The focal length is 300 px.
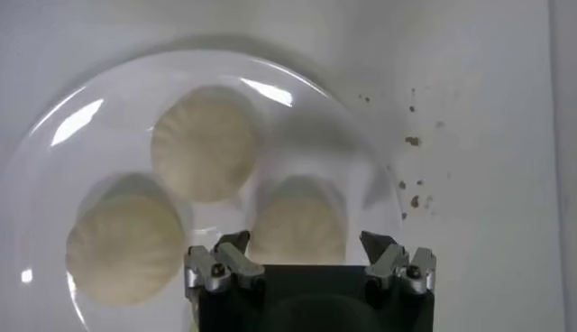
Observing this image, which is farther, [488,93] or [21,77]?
[488,93]

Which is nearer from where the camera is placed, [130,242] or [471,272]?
[130,242]

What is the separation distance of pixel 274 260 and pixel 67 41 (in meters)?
0.246

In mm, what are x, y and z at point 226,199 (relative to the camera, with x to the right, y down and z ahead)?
(-54, 27, 245)

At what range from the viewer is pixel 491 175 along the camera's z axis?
278 mm

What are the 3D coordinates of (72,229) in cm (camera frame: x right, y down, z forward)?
(-16.9, 4.8, 22.6)

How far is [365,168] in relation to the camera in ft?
0.782

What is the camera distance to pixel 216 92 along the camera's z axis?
22.8 cm

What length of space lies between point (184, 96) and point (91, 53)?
0.087 m

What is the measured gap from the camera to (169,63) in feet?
0.705

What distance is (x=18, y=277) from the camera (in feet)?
0.725

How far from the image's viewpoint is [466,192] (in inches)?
10.85

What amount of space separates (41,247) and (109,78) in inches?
5.50

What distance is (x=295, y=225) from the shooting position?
9.84 inches

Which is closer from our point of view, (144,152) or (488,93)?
(144,152)

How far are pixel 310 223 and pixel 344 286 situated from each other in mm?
102

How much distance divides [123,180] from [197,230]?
0.232 feet

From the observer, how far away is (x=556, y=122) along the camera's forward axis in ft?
0.929

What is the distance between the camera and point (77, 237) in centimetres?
22.3

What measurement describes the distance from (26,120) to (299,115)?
215mm

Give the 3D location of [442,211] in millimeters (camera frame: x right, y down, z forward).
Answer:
(140, 41, 274)
